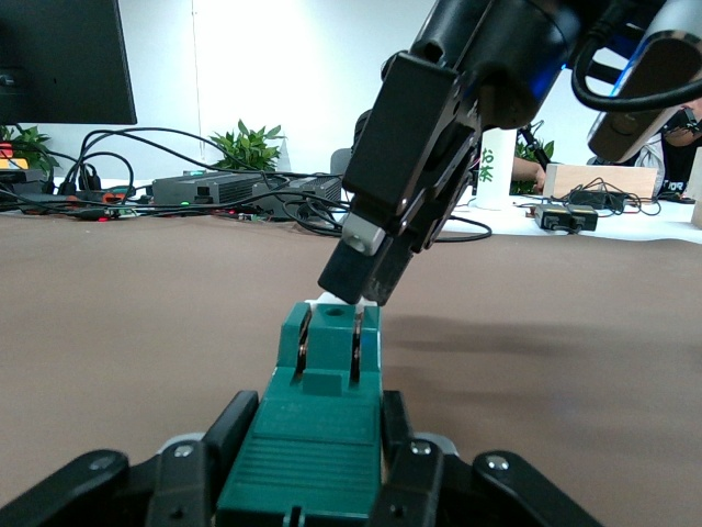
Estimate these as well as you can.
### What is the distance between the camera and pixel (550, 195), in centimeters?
118.3

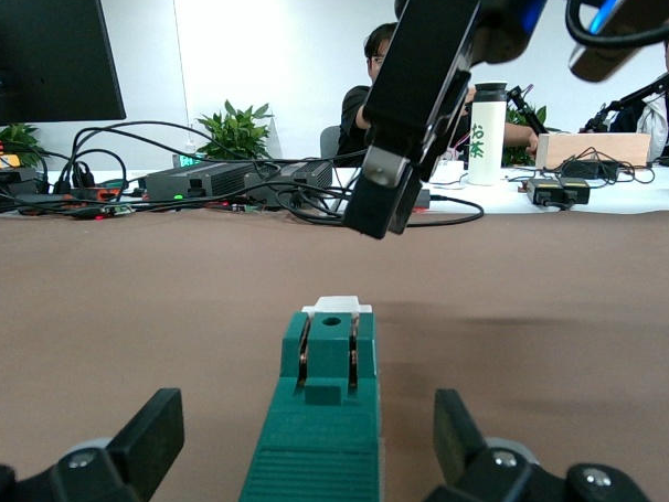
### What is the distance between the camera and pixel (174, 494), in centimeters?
16.8

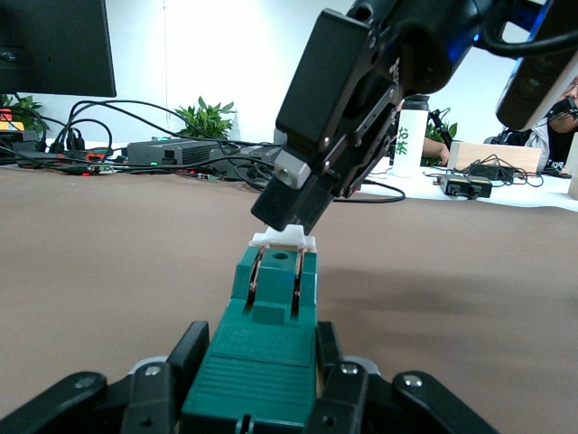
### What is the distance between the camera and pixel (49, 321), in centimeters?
20.1

